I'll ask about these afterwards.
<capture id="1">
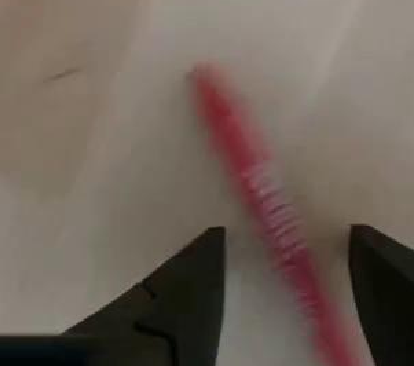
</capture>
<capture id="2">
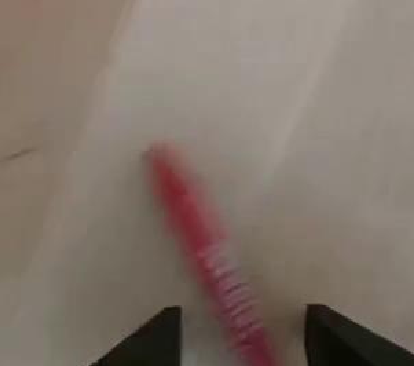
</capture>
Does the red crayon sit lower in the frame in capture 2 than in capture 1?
yes
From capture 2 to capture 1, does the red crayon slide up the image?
yes
